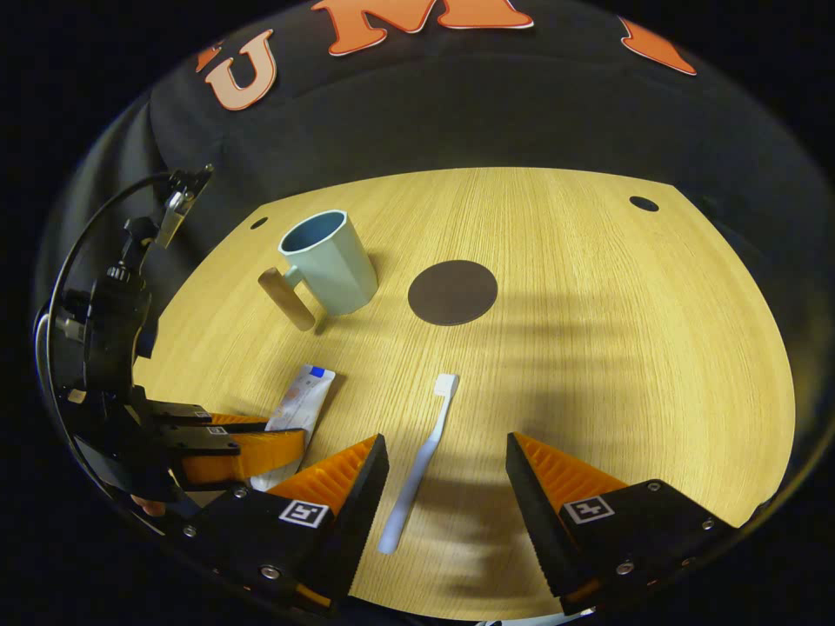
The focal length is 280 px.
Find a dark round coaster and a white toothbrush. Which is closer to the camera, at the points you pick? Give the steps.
Dark round coaster: at (451, 292), depth: about 23.5 cm
White toothbrush: at (448, 379), depth: about 18.4 cm
Depths: 18.4 < 23.5
Answer: white toothbrush
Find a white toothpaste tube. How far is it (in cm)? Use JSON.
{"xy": [301, 405], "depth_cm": 17.9}
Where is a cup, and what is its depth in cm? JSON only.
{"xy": [320, 244], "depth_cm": 18.1}
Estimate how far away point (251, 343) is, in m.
0.25
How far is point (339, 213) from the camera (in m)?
0.21
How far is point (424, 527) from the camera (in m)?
0.12
